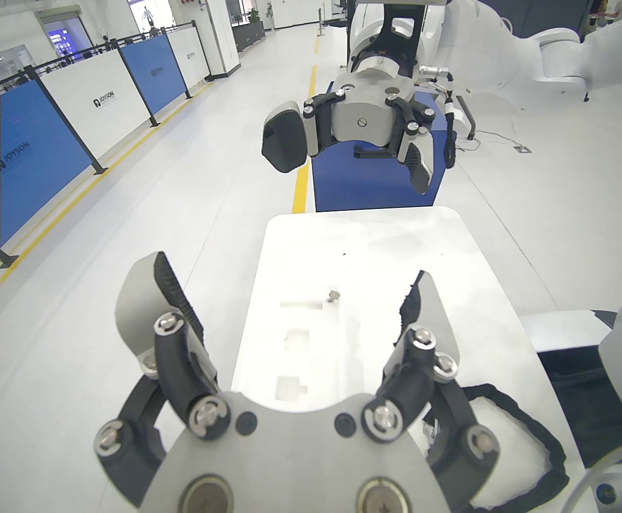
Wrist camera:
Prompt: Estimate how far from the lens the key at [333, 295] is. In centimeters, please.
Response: 52.3 cm

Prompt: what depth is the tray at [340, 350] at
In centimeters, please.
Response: 44.2 cm

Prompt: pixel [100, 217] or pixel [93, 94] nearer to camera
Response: pixel [100, 217]

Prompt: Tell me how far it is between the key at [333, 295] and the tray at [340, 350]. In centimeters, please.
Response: 12.4 cm

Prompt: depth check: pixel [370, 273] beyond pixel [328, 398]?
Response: yes

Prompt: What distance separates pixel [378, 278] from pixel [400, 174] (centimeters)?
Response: 35.6 cm

